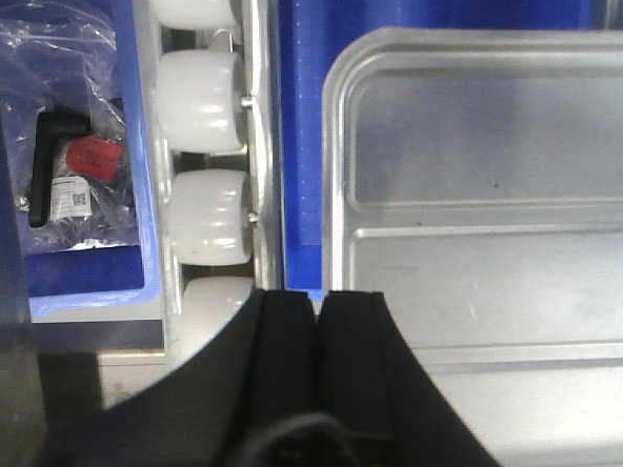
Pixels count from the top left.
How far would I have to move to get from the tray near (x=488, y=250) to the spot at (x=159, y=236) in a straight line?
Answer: About 12 centimeters.
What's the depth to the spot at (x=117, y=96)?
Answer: About 60 centimeters.
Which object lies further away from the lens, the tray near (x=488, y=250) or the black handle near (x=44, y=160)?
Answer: The black handle.
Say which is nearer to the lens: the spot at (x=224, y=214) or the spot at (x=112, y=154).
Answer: The spot at (x=224, y=214).
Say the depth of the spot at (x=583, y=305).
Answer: About 18 centimeters.
